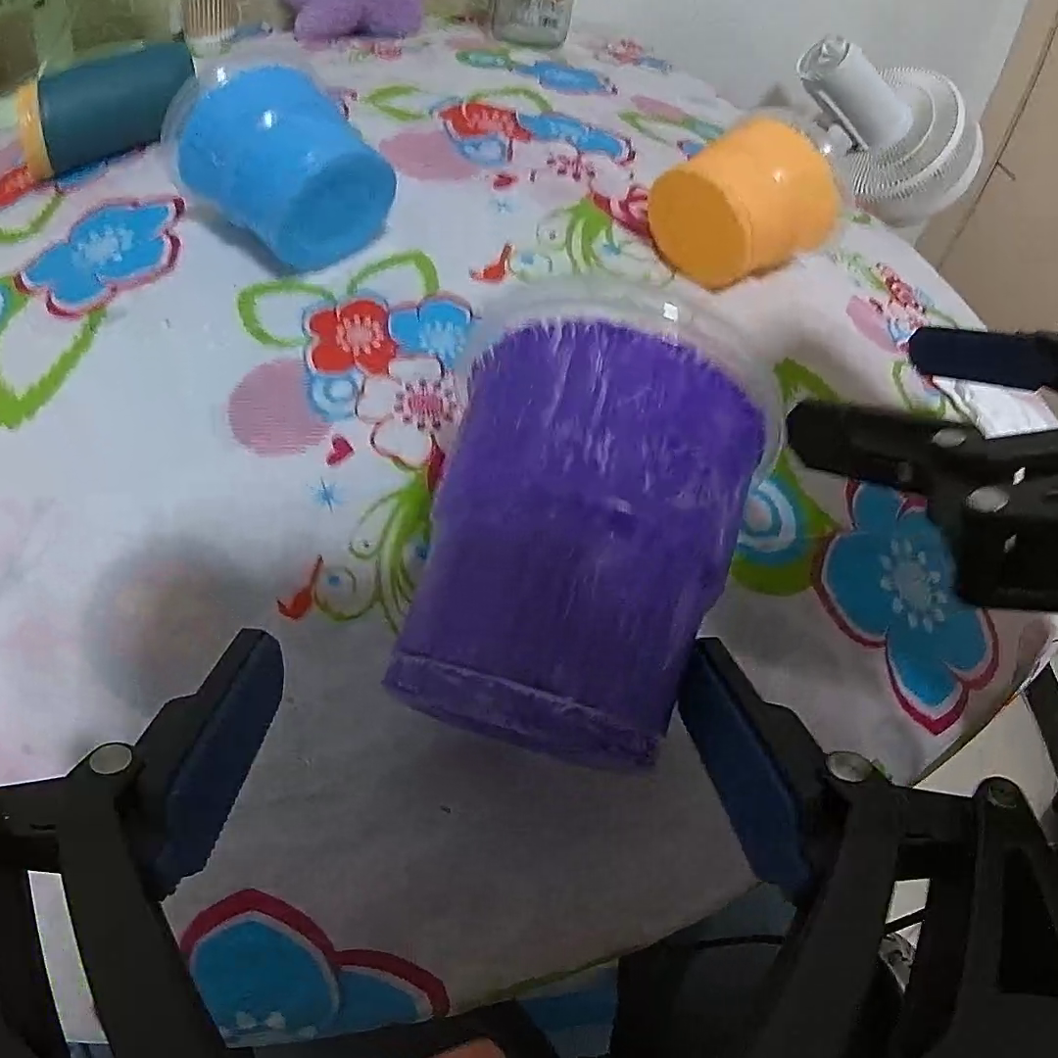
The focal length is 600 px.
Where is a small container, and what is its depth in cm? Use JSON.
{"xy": [614, 440], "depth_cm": 9.8}
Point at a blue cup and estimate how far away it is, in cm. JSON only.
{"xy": [261, 143], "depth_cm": 18.0}
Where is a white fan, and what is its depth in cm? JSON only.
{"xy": [913, 157], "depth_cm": 54.1}
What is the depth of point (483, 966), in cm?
9.5
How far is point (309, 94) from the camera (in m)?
0.193
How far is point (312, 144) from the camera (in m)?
0.180
